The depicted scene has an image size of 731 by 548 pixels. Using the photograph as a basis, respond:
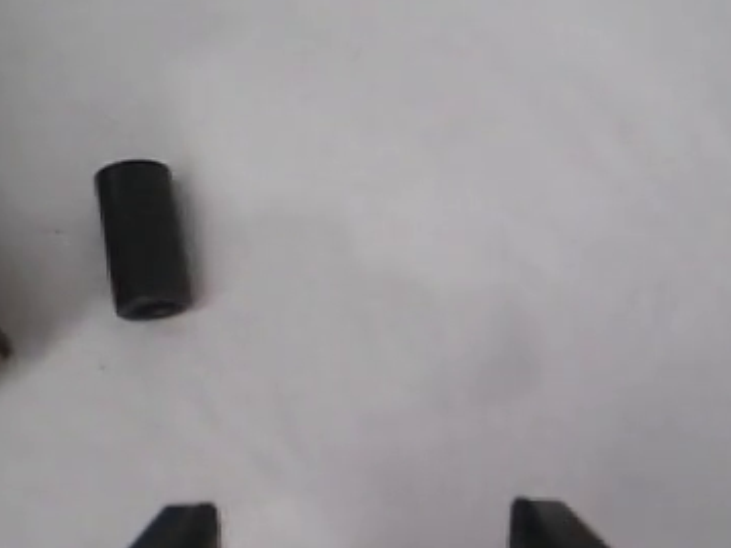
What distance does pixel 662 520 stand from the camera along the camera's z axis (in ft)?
0.859

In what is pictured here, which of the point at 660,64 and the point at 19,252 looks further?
the point at 660,64

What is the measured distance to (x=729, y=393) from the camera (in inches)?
10.84

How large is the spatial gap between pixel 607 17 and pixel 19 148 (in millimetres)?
173

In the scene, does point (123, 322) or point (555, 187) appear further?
point (555, 187)

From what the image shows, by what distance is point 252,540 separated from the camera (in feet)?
0.804

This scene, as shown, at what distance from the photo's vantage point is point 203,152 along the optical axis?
0.273m

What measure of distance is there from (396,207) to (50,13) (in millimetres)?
108

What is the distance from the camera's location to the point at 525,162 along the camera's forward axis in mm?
287

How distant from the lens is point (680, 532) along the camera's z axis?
0.262 meters

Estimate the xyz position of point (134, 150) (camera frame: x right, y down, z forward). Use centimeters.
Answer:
(-6.2, -3.3, 27.0)

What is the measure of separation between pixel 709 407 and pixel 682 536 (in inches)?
1.40

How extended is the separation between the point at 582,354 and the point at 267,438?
3.45 inches

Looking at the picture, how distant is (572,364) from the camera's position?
0.271 meters

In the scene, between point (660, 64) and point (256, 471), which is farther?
point (660, 64)

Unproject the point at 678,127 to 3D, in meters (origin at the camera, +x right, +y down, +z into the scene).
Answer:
(0.091, -0.043, 0.299)

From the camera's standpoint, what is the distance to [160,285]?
0.246 metres
